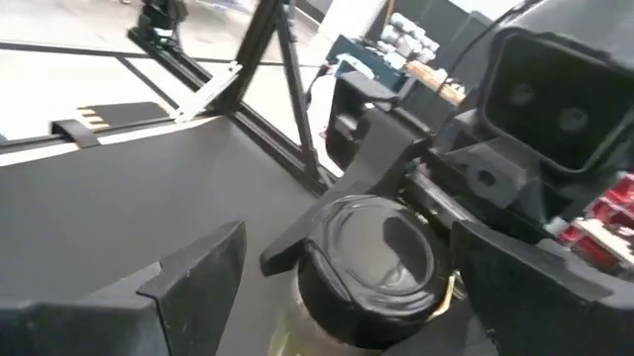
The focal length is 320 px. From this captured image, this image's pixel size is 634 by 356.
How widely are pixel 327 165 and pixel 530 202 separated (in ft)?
1.705

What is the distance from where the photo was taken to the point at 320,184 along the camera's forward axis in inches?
22.92

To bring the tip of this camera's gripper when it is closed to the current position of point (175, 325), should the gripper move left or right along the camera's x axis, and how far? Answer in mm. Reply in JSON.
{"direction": "left", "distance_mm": 40}

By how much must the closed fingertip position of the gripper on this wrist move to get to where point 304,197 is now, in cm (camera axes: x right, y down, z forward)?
(-3.6, 1.4, 45.2)

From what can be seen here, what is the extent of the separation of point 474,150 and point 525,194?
25mm

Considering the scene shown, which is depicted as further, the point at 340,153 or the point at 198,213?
the point at 198,213

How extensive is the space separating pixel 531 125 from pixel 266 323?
0.317 m

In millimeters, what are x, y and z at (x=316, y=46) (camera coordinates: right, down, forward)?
(-36, -1809, 4381)

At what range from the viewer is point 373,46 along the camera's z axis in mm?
2774

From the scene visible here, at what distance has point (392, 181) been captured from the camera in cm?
14.2

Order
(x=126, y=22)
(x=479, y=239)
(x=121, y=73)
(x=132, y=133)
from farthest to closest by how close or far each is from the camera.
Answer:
(x=126, y=22) > (x=121, y=73) > (x=132, y=133) > (x=479, y=239)

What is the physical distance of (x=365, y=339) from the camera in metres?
0.087

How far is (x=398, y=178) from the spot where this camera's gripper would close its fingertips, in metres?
0.048

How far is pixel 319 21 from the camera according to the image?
15.938 ft

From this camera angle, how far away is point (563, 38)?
0.325 ft

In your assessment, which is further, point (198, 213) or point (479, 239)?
point (198, 213)

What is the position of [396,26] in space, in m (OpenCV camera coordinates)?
(0.622, -1.226, 2.557)

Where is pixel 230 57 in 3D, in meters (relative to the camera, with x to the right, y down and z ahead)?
(-0.861, -1.175, 3.096)

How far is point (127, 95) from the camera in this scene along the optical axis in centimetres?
188.5

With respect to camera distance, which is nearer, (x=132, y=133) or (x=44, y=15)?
(x=132, y=133)

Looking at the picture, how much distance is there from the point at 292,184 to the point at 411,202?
0.426 meters

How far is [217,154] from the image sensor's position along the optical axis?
52.4cm

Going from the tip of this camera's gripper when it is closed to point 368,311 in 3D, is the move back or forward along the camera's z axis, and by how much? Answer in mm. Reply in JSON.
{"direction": "back", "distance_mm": 28}

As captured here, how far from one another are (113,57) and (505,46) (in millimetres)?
2567

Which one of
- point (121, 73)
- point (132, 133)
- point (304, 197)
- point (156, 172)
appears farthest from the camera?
point (121, 73)

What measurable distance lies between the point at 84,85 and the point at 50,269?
1.897 meters

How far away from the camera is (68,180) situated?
13.75 inches
